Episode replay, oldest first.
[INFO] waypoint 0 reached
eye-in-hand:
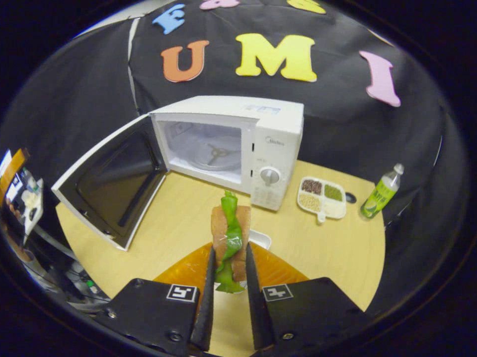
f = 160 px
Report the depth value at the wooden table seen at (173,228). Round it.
About 36 cm
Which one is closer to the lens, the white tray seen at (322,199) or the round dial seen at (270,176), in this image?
The round dial
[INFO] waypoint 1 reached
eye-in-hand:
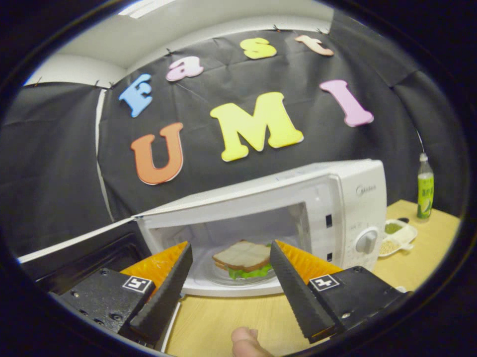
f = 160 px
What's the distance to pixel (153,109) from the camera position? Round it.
About 66 cm
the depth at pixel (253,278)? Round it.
About 27 cm
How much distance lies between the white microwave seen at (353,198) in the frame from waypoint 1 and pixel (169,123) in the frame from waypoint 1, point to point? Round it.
About 74 cm
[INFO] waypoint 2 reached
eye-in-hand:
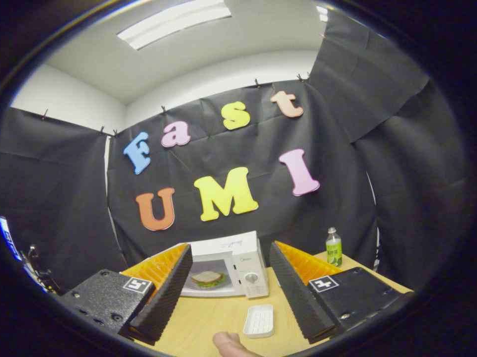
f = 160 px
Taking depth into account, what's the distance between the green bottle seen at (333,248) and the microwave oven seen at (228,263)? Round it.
About 38 cm
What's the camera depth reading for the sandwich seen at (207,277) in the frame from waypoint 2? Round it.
About 58 cm
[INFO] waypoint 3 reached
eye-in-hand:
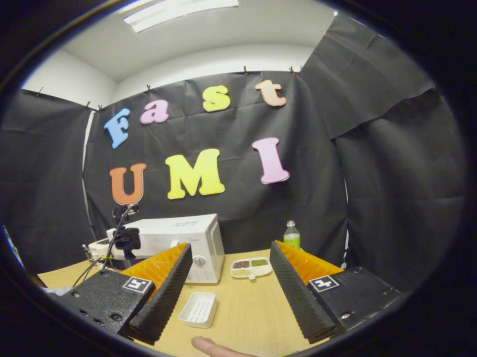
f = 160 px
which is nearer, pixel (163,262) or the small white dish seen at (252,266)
Pixel (163,262)
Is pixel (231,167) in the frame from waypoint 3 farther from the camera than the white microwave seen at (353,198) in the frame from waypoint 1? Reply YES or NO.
YES
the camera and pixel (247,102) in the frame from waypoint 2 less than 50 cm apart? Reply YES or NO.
NO
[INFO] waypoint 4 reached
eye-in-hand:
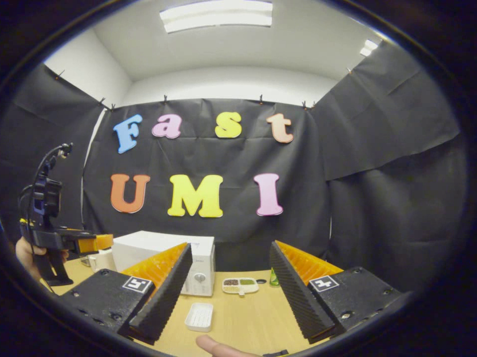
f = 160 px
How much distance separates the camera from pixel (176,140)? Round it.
About 102 cm
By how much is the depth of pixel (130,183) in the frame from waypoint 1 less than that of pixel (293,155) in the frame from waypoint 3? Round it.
23 cm
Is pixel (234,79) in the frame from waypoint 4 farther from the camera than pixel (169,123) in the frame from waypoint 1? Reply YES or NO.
YES
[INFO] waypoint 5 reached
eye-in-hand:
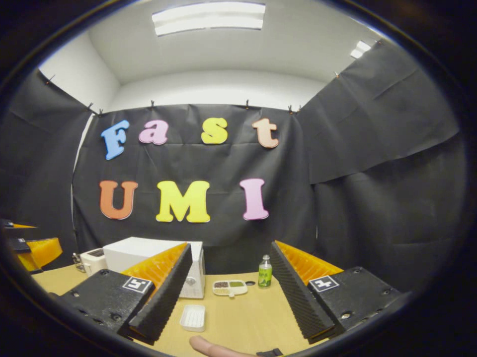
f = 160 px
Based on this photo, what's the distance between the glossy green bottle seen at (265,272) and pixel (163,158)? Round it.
About 98 cm
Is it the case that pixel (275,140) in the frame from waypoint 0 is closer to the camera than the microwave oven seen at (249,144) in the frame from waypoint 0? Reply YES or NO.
YES
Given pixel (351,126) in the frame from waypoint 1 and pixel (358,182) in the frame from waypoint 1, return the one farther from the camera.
Pixel (351,126) in the frame from waypoint 1
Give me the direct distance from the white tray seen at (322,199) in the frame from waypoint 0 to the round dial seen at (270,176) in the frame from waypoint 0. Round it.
About 22 cm
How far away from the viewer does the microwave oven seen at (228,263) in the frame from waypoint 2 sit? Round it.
About 47 cm
